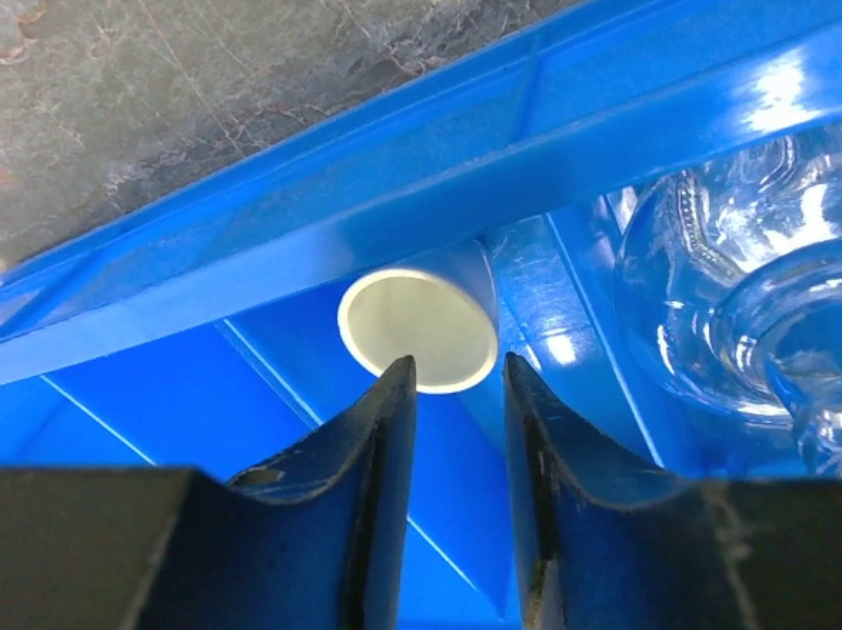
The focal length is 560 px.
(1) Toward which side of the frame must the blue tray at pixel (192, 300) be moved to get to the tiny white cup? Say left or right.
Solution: Right.
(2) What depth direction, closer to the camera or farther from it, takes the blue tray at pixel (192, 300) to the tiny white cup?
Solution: Farther.
